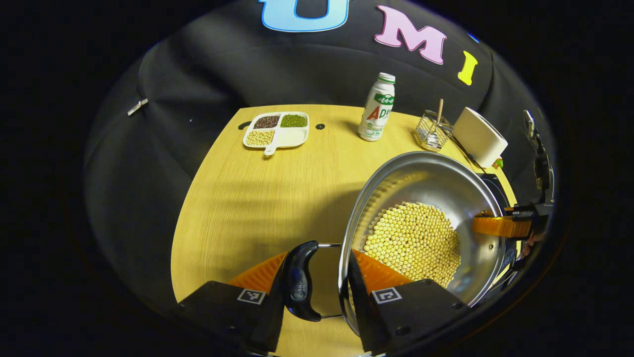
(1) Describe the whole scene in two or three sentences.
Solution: A light wooden table stands in front of a dark backdrop decorated with colourful letters. On it are a large metal pot holding yellowish beans, a white divided tray with different beans or grains, a white bottle and a small wire holder. Black and orange gripper parts reach in from the edge of the view.
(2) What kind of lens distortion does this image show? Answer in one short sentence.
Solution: It has strong fisheye distortion with black, curved borders.
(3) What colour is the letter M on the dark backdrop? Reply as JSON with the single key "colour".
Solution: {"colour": "pink"}
(4) Which lies at the greater depth: the soybeans at <413, 240> or the black handle at <298, 287>?
Solution: It's the soybeans.
